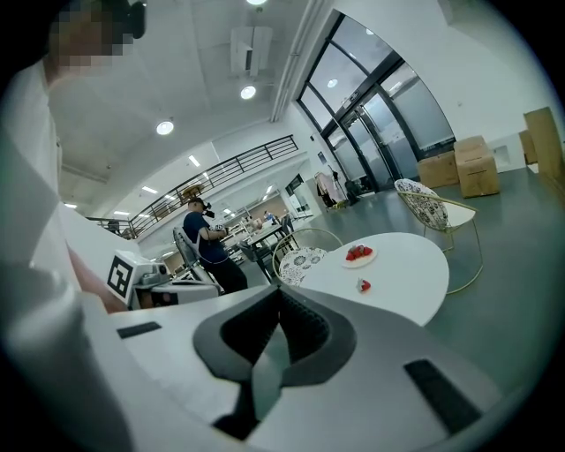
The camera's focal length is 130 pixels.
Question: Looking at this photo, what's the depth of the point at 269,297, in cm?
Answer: 8.8 cm

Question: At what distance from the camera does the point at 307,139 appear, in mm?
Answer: 4604 mm

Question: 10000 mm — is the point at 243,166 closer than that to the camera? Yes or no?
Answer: Yes

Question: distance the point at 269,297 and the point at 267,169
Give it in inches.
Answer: 207.9 in

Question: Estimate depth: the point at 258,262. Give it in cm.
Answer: 229.5 cm

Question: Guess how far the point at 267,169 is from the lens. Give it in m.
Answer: 4.914 m

